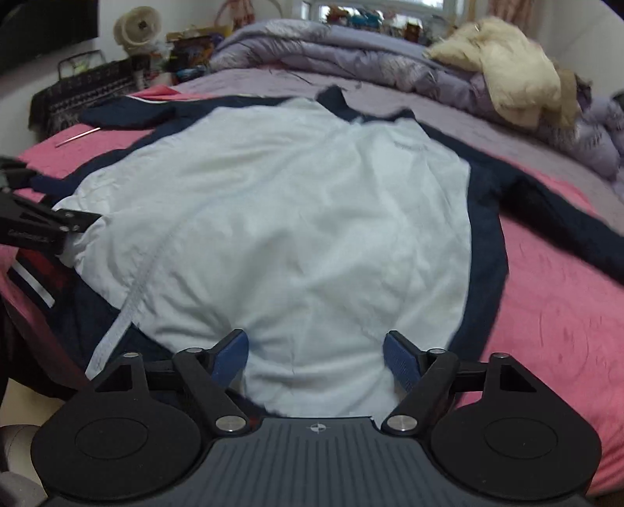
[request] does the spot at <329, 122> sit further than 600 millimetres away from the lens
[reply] No
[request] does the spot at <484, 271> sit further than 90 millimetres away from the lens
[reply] Yes
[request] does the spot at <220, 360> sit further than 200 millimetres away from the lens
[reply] No
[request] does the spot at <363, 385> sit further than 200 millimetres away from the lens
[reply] No
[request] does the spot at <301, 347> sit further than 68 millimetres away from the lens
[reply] Yes
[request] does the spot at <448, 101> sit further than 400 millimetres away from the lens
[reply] Yes
